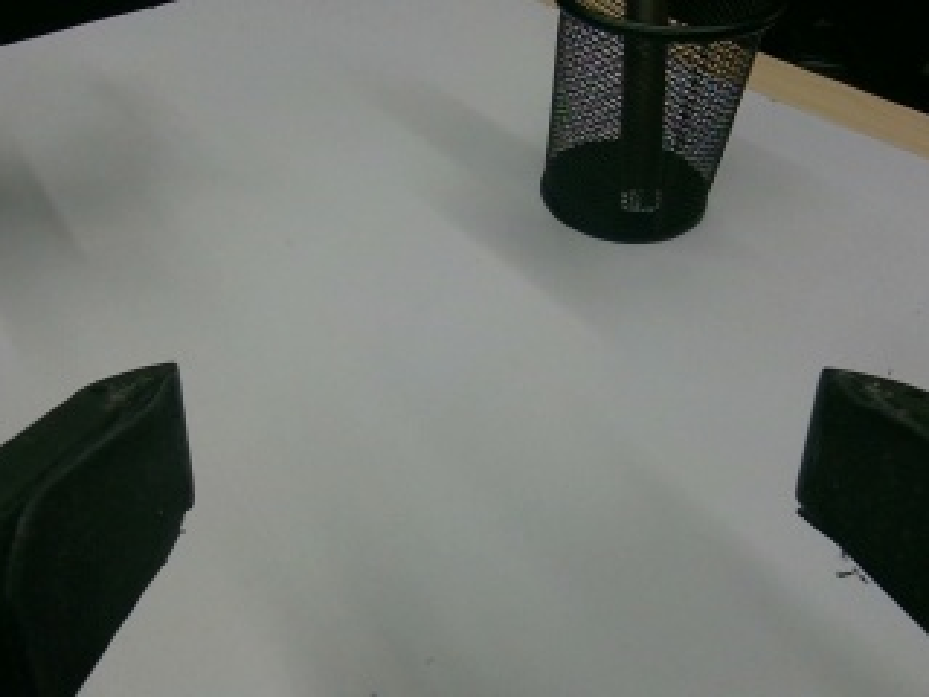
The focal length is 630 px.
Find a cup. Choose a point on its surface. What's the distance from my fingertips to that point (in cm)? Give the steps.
Where the fingertips would meet: pixel (489, 384), depth ~ 11.2 cm
Cup: pixel (651, 114), depth ~ 25.2 cm
Ahead = object depth - fingertip depth = 25.2 - 11.2 = 14.0 cm
Right of the fingertips ~ 7.6 cm
Down from the fingertips ~ -10.0 cm
Distance = sqrt(ahead**2 + right**2 + down**2) = sqrt(14.0**2 + 7.6**2 + (-10.0)**2) = 18.8 cm
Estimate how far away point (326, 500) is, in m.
0.213
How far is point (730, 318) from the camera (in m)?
0.264
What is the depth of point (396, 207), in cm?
32.2
